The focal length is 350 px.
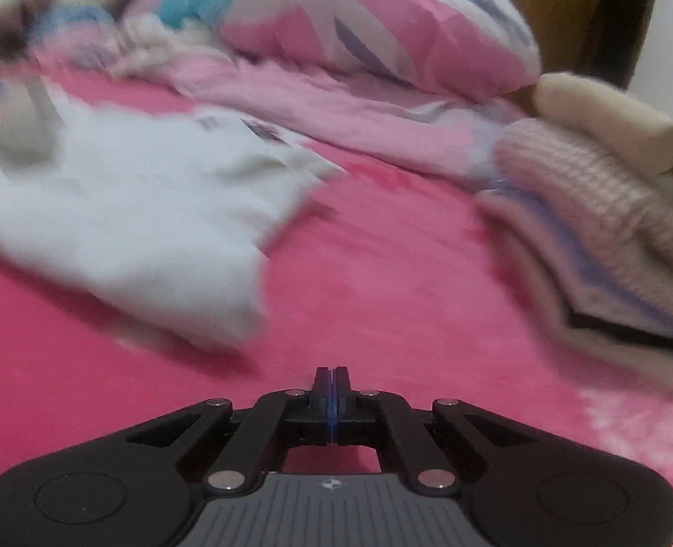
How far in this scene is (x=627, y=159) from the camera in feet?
0.588

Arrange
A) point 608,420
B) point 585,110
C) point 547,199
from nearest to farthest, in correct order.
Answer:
point 608,420 → point 585,110 → point 547,199

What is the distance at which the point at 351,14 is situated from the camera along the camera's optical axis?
1.746 feet

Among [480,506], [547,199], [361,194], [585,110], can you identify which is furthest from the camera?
[361,194]

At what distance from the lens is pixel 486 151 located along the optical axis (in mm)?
531

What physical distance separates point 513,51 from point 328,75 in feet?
1.218

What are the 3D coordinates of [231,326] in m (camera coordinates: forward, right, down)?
(0.153, -0.046, 0.023)

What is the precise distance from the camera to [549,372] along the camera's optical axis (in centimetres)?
21.6

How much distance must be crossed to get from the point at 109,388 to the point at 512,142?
1.378 ft

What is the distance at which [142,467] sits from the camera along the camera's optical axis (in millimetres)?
53

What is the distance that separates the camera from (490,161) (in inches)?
20.58

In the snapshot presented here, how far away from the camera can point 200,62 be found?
620 mm

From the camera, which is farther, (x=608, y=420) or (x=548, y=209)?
(x=548, y=209)

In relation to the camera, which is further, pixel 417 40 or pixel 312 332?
pixel 417 40

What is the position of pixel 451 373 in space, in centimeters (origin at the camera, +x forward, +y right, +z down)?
(19.6, 6.7, 5.7)

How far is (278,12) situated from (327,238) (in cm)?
59.4

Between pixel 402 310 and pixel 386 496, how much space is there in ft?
0.617

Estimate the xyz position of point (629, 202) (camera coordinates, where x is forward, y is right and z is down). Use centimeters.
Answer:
(16.9, 18.6, -4.8)

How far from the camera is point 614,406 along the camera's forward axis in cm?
19.3

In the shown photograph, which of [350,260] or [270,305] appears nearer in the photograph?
[270,305]

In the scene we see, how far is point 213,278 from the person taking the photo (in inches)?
5.86

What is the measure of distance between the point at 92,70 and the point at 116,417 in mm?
971

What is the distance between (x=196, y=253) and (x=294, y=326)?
71mm
